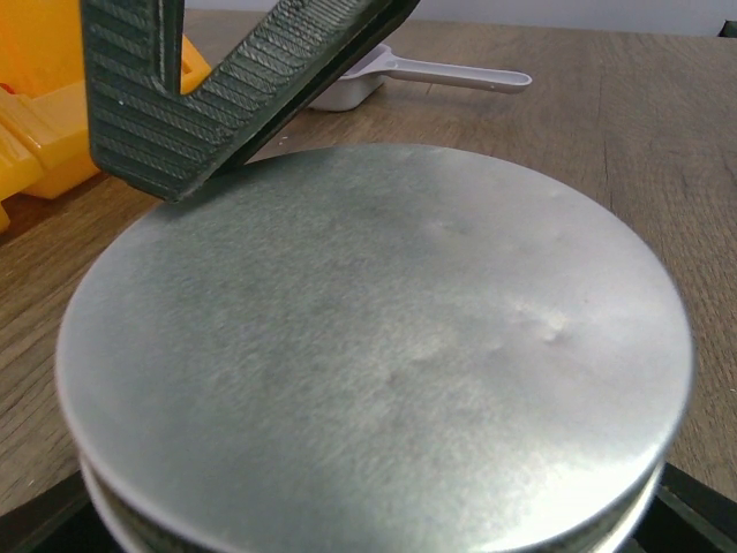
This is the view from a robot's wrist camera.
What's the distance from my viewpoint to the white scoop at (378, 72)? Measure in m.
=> 0.293 metres from the camera.
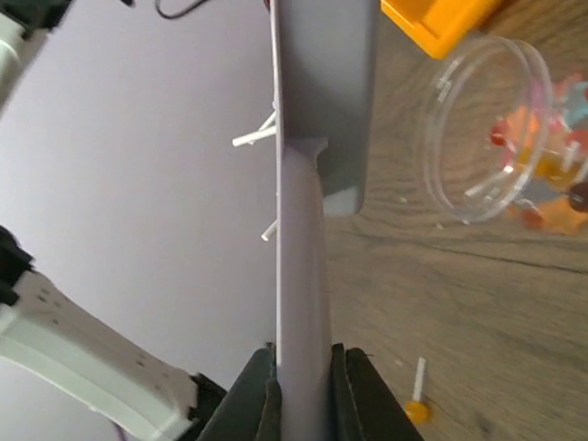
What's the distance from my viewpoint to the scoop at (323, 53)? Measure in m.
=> 0.107 metres from the camera.
